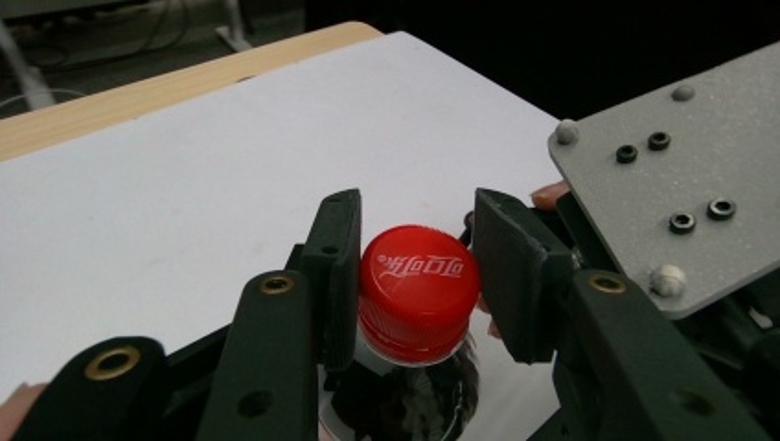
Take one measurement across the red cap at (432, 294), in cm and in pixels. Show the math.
Actual span ≈ 2.7 cm
Endpoints: (361, 294), (477, 294)
Span in the image = 477 - 361 = 116 px
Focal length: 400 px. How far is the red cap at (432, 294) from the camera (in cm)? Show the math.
Distance from the camera = focal length * actual span / span in the image = 400 * 2.7 / 116 = 9.3 cm
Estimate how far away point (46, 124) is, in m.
0.411
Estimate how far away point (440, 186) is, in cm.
39.7
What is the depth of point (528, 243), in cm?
8.1
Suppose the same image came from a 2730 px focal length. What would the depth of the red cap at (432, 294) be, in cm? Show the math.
Distance from the camera = focal length * actual span / span in the image = 2730 * 2.7 / 116 = 63.5 cm
